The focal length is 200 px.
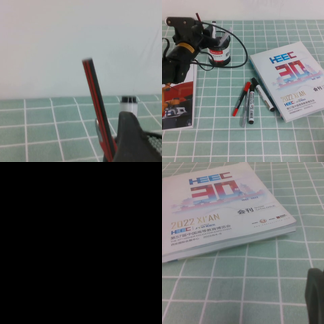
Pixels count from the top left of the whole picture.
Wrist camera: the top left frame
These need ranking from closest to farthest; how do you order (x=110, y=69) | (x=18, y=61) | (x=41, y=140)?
(x=41, y=140) → (x=18, y=61) → (x=110, y=69)

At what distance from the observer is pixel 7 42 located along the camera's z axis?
1.071 feet

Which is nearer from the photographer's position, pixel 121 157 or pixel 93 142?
pixel 121 157

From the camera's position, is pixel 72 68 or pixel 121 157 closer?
pixel 121 157

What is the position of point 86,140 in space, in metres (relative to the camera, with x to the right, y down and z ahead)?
(0.009, 0.092, 0.315)

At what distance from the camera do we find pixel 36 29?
32.9 centimetres

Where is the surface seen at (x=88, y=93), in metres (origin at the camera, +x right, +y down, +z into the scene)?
(0.015, 0.027, 0.422)

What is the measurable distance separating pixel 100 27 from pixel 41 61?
118 mm

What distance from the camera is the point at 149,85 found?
454 millimetres

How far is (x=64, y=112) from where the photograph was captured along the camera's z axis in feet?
1.211

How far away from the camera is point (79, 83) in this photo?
1.317 feet

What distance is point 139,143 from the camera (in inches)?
2.23

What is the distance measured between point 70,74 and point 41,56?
0.065 m

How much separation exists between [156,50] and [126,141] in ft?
1.264

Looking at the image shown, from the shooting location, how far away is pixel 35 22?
32.3cm

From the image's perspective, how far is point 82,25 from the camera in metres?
0.346

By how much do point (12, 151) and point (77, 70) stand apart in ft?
0.590
